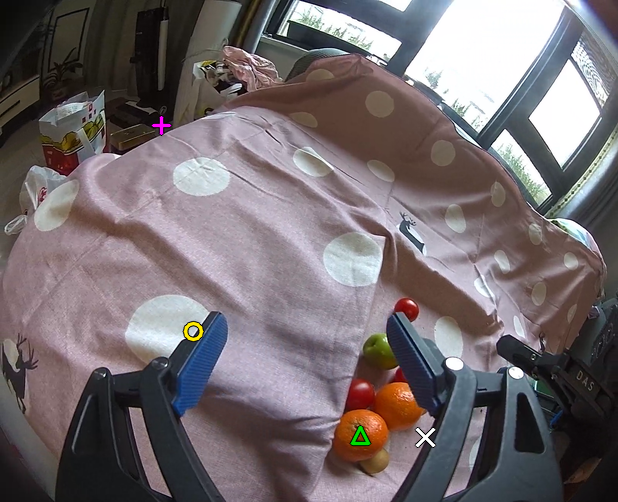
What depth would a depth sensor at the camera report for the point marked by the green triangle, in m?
0.122

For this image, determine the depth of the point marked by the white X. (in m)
0.165

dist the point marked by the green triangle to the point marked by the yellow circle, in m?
0.139

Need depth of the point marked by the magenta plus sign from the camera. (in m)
0.856

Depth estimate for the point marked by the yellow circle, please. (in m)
0.153

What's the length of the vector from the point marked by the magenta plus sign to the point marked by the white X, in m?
1.347

